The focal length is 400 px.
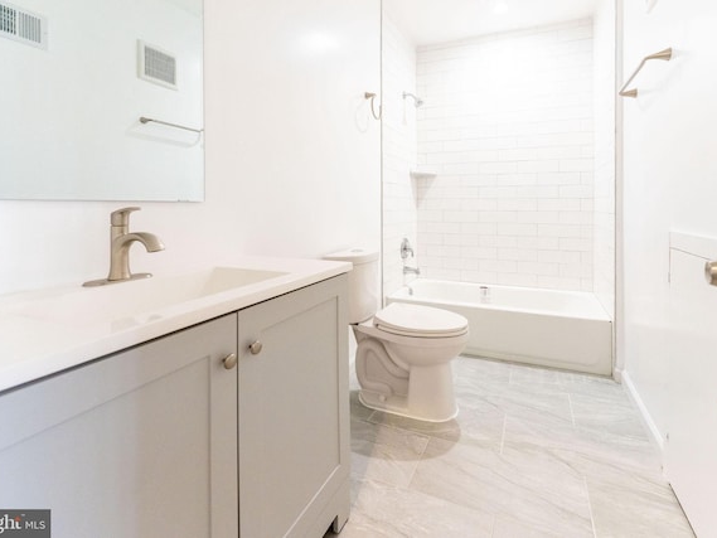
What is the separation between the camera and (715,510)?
107cm

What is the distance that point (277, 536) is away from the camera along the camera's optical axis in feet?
3.22

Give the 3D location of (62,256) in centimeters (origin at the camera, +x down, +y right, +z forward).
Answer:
(-3, -74, 102)

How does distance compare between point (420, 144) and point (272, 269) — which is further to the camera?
point (420, 144)

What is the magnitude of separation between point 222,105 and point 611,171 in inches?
89.1

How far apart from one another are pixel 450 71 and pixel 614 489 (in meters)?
3.36

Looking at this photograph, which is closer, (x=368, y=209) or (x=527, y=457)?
(x=527, y=457)

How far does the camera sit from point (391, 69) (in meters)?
3.13

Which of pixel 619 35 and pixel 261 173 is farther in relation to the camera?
pixel 619 35

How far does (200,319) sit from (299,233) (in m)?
1.23

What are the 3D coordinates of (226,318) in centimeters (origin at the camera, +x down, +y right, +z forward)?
(10, -27, 81)

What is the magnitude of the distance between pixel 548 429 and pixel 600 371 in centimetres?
87

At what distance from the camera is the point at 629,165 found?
2.13m

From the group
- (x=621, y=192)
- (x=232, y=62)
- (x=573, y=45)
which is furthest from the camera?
(x=573, y=45)

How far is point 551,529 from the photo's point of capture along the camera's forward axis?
1286mm

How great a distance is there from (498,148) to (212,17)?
2693 mm

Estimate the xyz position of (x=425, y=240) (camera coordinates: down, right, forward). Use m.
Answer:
(-0.28, 0.64, 3.81)

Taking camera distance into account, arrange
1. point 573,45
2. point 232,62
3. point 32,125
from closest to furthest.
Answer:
point 32,125, point 232,62, point 573,45

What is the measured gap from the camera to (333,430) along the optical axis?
1237mm

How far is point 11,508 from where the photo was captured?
503 millimetres

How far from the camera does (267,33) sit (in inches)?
66.6

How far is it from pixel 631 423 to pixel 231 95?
2.31 m

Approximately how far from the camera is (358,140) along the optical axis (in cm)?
255
